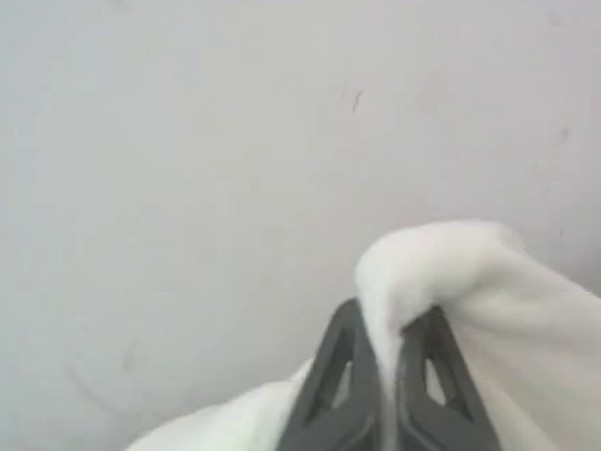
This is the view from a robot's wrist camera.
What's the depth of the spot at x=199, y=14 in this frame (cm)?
37.8 centimetres
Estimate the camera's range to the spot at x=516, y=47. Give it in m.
0.436 metres
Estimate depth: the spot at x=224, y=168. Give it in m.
0.433 metres
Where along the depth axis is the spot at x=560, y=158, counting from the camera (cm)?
49.8 centimetres
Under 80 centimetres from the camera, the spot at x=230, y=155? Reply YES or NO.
YES
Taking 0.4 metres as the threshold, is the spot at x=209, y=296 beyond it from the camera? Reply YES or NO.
YES
